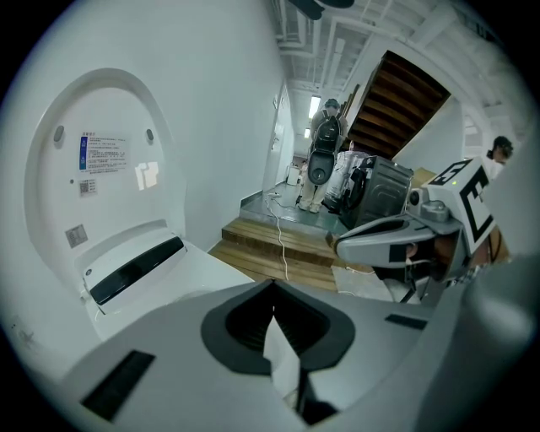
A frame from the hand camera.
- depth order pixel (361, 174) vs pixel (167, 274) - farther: pixel (361, 174)
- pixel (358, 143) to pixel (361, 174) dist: 1689 mm
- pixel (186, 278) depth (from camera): 297 mm
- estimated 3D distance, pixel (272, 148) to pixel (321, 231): 1686 mm
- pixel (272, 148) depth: 2106 mm
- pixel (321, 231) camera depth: 1262 mm
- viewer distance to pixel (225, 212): 1105 mm
